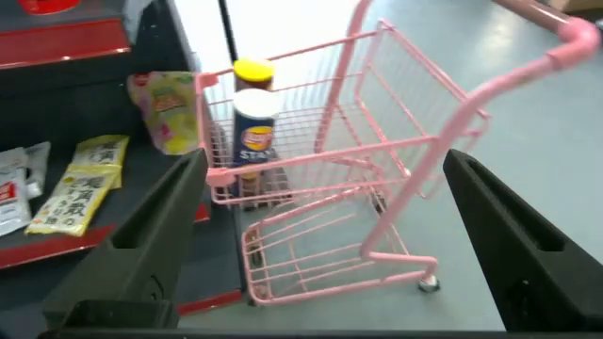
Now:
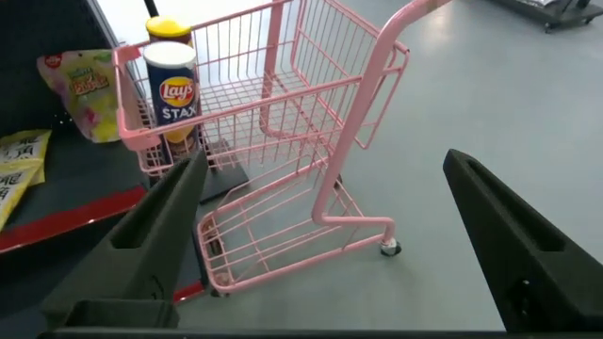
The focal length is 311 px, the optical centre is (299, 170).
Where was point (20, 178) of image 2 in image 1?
[102, 182]
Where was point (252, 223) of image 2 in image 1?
[294, 238]
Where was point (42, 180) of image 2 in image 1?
[119, 185]
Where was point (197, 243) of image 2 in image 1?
[240, 252]
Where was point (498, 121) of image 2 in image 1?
[564, 161]
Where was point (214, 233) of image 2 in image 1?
[257, 244]
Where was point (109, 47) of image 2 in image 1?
[189, 68]
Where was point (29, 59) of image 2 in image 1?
[120, 76]
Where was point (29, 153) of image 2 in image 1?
[110, 158]
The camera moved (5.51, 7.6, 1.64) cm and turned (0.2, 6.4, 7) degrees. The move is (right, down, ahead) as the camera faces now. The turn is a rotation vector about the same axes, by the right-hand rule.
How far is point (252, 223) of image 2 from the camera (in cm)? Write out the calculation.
Same point in image 1: (294, 238)
Lens distortion: small
Corrected for the turn = (294, 238) rotated by (-0.2, -6.4, -7) degrees = (268, 242)
Shift in y = 242 - 223 = 19 px
Pixels from centre = 242 - 170 = 72 px
Depth = (focal length · move down - pixels from centre · move ahead) / shift = (311 · 7.6 - 72 · 1.64) / 19 = (2363.6 - 118.08) / 19 = 2245.52 / 19 = 118.2 cm
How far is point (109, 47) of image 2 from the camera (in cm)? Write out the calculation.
Same point in image 1: (189, 68)
Lens distortion: small
Corrected for the turn = (189, 68) rotated by (-0.2, -6.4, -7) degrees = (136, 81)
Shift in y = 81 - 47 = 34 px
Pixels from centre = 81 - 170 = -89 px
Depth = (focal length · move down - pixels from centre · move ahead) / shift = (311 · 7.6 - (-89) · 1.64) / 34 = (2363.6 - (-145.96)) / 34 = 2509.56 / 34 = 73.8 cm
